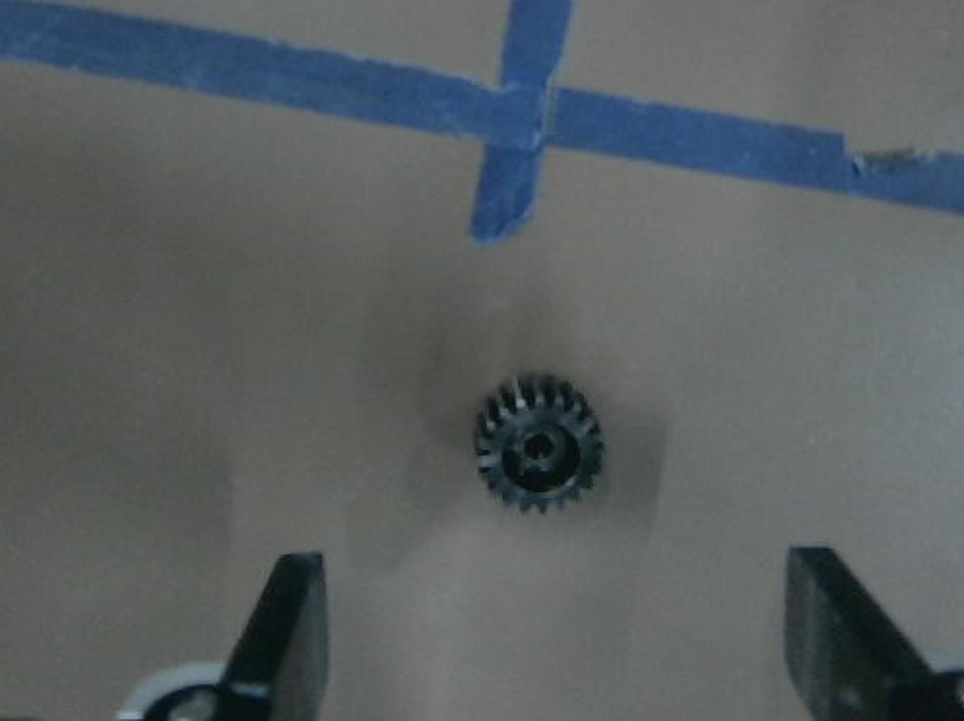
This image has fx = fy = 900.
(1) How far apart are the jaw tips and the small dark toothed bearing gear?
Solution: 2.9 cm
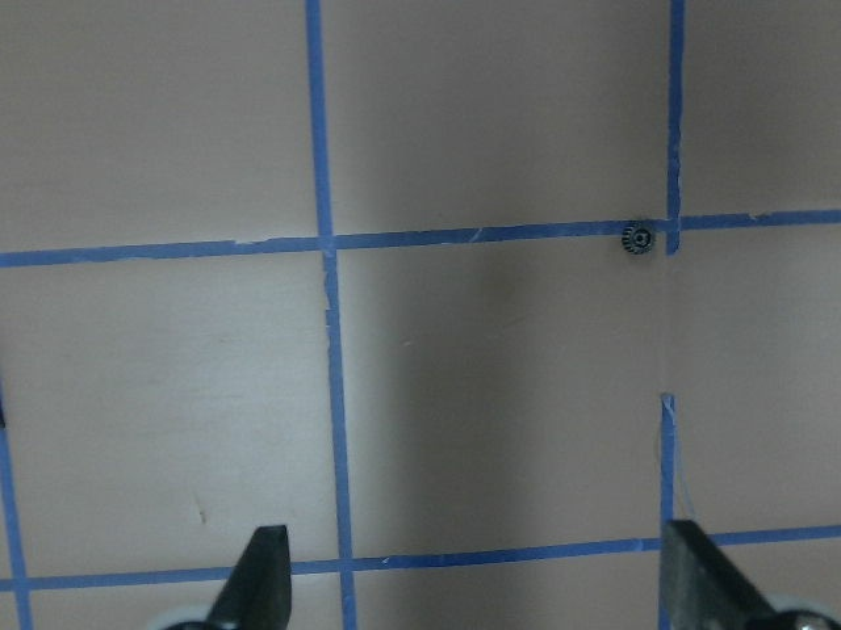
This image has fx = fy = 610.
(2) How far apart are the jaw tips and the small dark toothed bearing gear?
Solution: 32.0 cm
